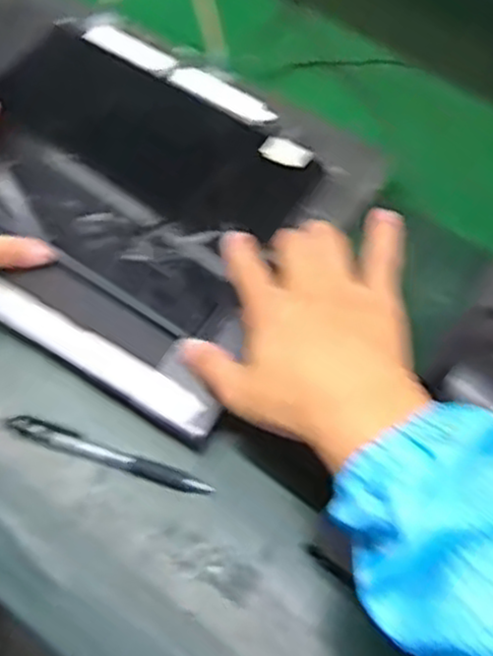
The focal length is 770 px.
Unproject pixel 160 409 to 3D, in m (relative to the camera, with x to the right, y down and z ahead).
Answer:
(-0.054, 0.051, 0.479)

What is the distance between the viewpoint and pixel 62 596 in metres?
0.450

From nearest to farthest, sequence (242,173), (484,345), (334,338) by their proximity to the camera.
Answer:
(334,338), (484,345), (242,173)

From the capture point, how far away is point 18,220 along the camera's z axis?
538 mm

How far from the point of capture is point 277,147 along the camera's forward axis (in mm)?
543

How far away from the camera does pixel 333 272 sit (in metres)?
0.459

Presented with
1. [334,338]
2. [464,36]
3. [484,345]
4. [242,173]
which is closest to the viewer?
[334,338]

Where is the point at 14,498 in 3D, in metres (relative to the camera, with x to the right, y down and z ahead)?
(-0.143, 0.105, 0.471)

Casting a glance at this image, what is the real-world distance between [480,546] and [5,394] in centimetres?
30.7

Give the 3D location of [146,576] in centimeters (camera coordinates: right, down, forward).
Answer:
(-6.0, 14.8, 45.6)

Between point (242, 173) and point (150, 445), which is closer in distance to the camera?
point (150, 445)

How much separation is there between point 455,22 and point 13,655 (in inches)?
35.91

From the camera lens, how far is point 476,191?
854 mm

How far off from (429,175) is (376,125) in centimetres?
8.4

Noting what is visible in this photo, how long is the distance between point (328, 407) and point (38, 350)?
8.41 inches

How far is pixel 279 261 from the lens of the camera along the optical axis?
0.478 meters

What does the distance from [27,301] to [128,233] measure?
80 mm

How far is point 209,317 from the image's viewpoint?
495 mm

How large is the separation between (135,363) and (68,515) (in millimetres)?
102

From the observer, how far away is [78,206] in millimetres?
534

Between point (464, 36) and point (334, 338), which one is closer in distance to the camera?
point (334, 338)

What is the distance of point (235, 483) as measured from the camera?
49.2cm
